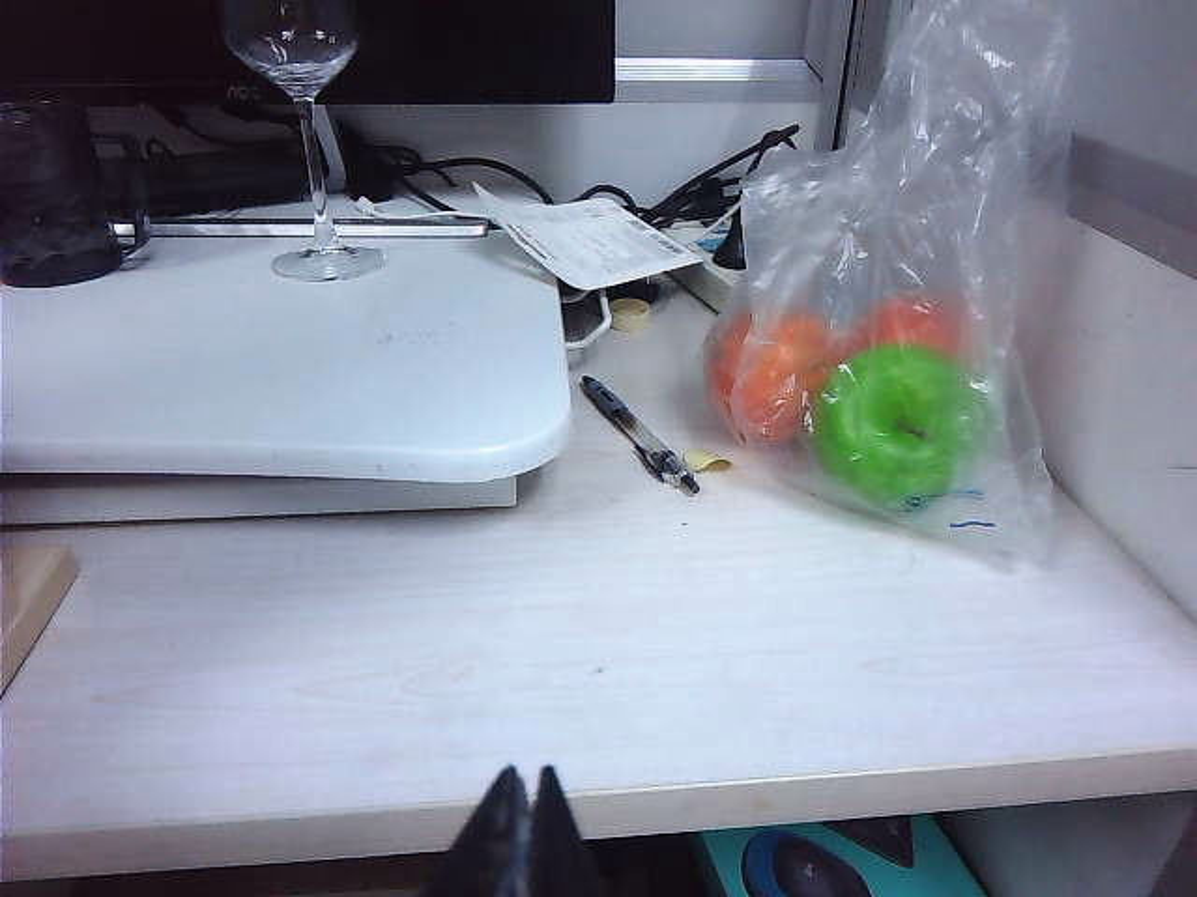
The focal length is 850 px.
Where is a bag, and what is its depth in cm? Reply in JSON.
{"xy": [863, 363], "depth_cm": 40.7}
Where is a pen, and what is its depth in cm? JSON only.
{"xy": [663, 462], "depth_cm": 46.3}
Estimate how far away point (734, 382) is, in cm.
43.9
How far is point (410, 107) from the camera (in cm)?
72.5
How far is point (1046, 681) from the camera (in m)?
0.337
